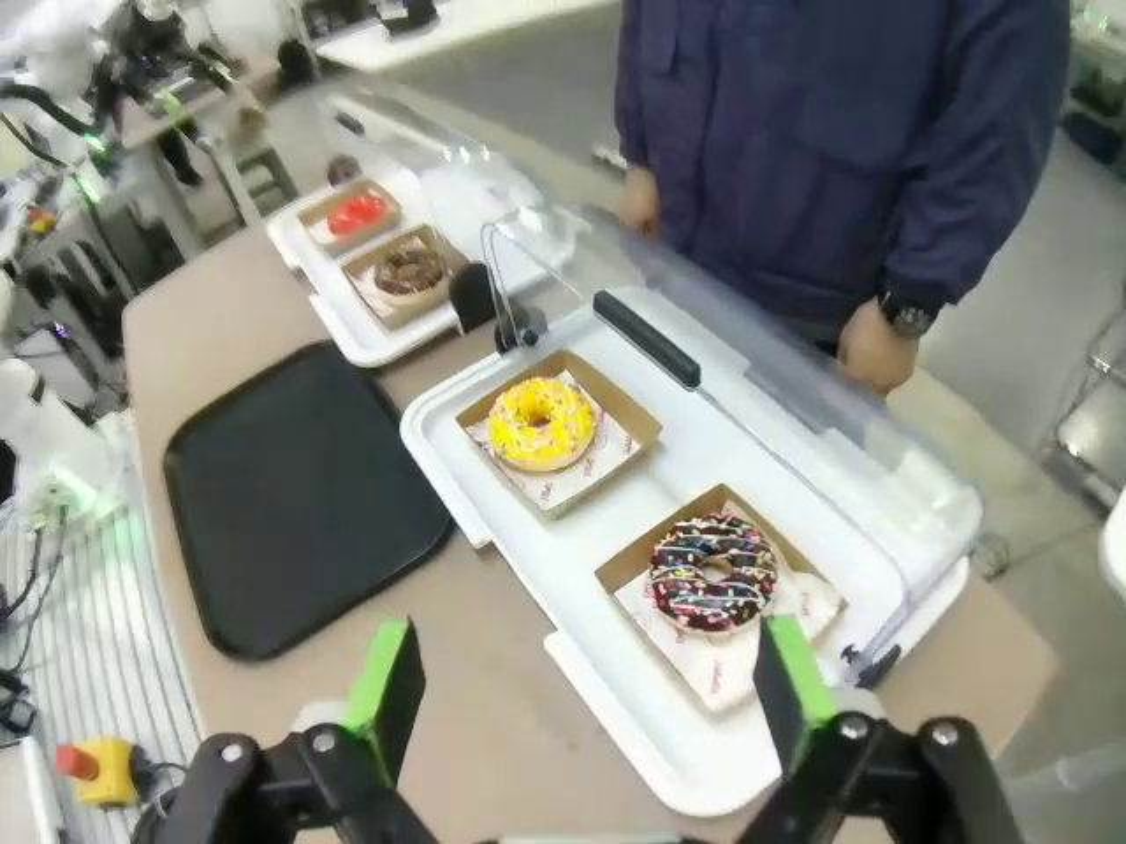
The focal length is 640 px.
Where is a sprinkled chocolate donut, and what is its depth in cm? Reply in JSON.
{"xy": [701, 605], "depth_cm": 41.9}
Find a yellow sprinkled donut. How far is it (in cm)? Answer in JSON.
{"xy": [541, 421], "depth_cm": 56.4}
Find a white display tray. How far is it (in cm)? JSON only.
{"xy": [706, 763], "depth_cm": 38.1}
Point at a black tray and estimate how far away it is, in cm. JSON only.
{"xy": [303, 502], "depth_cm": 57.3}
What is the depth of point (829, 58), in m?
0.448
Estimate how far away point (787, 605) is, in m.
0.430
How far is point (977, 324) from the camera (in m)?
1.623
